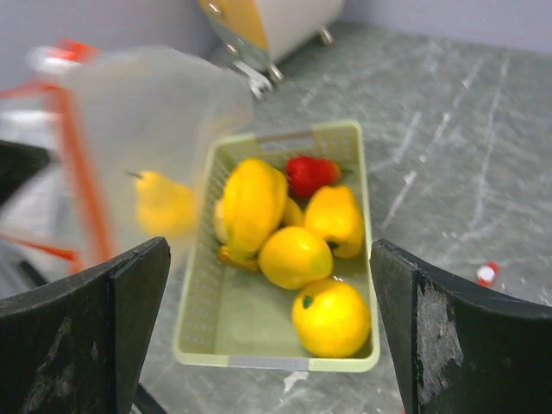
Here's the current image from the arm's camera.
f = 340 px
Depth of the small red-and-white scrap from the viewer? Reply in plain English. Looking through the camera, the small red-and-white scrap is about 37.8 centimetres away.
the food, width
Reply in plain English. In reality, the food is 7.1 centimetres wide.
What's the overall length of the food? Reply in plain English. The longest measurement of the food is around 13.4 centimetres.
